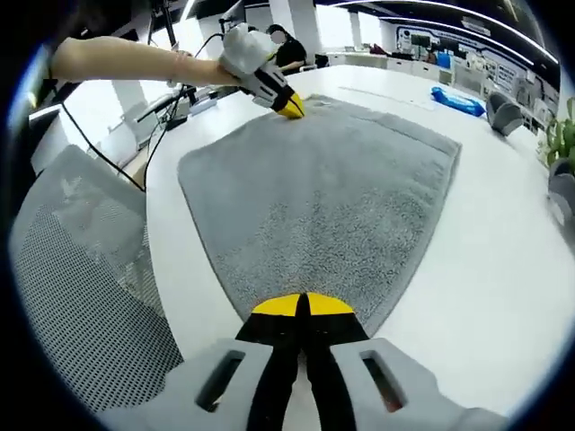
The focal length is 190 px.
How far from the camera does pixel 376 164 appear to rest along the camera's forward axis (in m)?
0.204

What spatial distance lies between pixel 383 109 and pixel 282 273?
368 mm

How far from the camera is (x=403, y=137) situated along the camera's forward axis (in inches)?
9.45

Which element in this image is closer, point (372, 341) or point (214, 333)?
point (372, 341)

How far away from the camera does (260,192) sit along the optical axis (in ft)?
0.663

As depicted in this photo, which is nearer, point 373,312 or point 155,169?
point 373,312

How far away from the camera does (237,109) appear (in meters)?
0.463

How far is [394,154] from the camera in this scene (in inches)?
8.43

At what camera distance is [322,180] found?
0.199 meters

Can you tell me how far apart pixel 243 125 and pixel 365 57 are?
3129mm

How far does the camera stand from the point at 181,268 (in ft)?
0.501

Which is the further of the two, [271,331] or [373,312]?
[373,312]

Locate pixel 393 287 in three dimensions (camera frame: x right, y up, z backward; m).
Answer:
(0.068, -0.056, -0.115)

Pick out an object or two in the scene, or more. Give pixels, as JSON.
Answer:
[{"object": "mesh chair", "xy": [81, 296]}]

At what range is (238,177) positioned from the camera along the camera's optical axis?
9.02 inches

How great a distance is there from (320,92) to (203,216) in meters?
0.451

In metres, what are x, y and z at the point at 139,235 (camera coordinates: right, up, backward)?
(-0.217, -0.037, -0.192)

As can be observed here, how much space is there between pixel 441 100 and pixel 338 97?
12.24 inches
